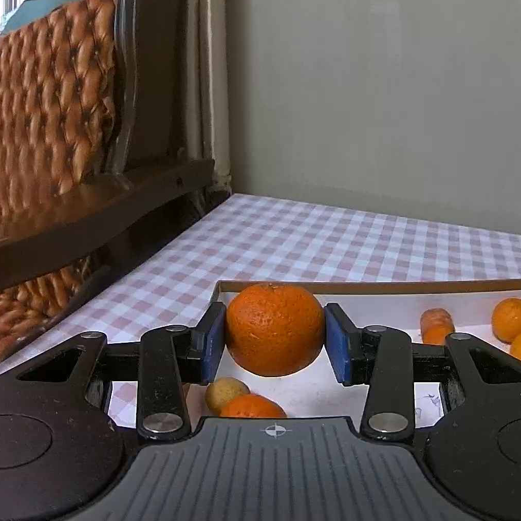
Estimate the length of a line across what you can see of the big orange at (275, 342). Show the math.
True span ≈ 3.4 cm
Edges: (275, 283), (275, 376)
Apparent span = 376 - 283 = 93 px
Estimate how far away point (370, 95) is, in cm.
53.2
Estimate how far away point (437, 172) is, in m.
0.528
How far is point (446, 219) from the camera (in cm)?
54.4
